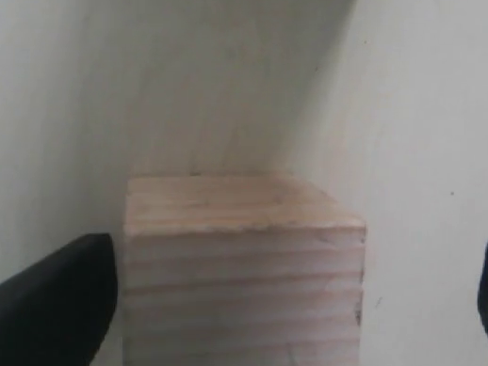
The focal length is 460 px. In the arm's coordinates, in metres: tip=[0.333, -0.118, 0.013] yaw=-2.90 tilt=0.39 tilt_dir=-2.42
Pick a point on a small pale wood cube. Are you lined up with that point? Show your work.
Small pale wood cube: pixel (246, 264)
Where the gripper would land: (306, 270)
Gap right in the image ≈ -0.020 m
Gap up in the image ≈ 0.013 m
Image right, in the arm's axes = (cos(yaw), sin(yaw)) = (cos(-2.90), sin(-2.90)) = (-0.971, -0.239)
Image up, in the arm's axes = (-sin(yaw), cos(yaw)) = (0.239, -0.971)
Move = gap right × image right + gap up × image up = -0.020 × (-0.971, -0.239) + 0.013 × (0.239, -0.971) = (0.023, -0.008) m
Target = tip + move = (0.333, -0.118) + (0.023, -0.008) = (0.356, -0.126) m
Length of the move = √(0.023² + (-0.008)²) = 0.024 m
Lined up (within 0.02 m)? 0.024 ≥ 0.02, so no
